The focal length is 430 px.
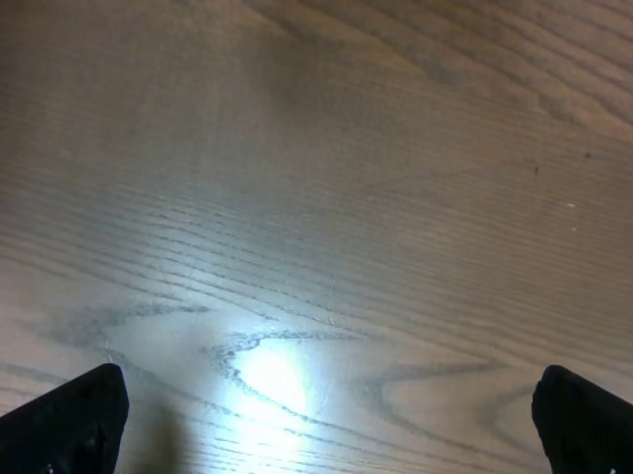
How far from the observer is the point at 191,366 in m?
0.30

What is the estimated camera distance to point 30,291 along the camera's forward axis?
275mm

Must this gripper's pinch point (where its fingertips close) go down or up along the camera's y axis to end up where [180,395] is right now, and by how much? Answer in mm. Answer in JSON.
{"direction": "down", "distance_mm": 77}

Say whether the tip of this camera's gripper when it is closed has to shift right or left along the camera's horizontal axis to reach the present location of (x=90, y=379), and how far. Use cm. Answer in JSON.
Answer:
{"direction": "left", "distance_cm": 4.7}

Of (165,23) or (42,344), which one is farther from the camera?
(42,344)

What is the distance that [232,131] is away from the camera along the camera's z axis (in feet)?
0.87

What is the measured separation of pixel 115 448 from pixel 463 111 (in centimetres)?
26.1

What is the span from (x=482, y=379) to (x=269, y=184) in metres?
0.21

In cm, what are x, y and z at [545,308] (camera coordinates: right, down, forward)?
(17.0, 5.3, 31.1)

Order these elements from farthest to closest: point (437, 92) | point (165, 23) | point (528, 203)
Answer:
point (528, 203) → point (437, 92) → point (165, 23)

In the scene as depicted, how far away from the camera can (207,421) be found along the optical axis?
0.31 meters

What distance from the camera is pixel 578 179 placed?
0.29 metres

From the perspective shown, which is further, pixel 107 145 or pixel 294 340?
pixel 294 340

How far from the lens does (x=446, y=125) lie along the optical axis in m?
0.28

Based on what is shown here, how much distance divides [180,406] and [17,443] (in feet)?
0.84

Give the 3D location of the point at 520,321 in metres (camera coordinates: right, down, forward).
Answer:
(0.151, 0.063, 0.312)

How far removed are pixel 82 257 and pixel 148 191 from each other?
0.06m

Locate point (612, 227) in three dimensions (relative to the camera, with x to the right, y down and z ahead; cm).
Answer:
(21.4, -0.7, 30.1)

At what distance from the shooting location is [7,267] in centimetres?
27.0

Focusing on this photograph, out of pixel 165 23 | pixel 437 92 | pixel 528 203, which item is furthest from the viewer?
pixel 528 203

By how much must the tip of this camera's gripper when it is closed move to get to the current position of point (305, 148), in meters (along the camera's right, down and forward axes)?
(-0.009, -0.090, 0.176)

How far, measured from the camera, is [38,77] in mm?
249

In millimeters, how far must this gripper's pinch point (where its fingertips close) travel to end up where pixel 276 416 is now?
239

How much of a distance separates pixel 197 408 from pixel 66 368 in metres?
0.09

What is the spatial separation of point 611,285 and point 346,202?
0.695ft

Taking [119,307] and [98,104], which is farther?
[119,307]

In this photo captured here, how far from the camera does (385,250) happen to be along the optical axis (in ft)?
0.95
